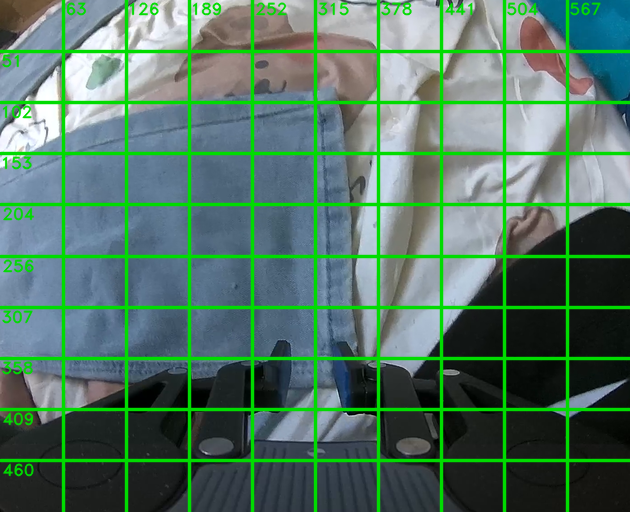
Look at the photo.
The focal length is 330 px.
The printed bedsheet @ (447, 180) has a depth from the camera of 21.6 centimeters.
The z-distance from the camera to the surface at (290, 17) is 24.5 centimeters.
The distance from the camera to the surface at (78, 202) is 24.5 centimeters.
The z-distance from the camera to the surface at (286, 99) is 22.9 centimeters.
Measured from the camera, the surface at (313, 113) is 22.4 centimeters away.
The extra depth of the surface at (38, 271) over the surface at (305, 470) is 19.6 centimeters.
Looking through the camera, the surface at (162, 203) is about 23.6 centimeters away.
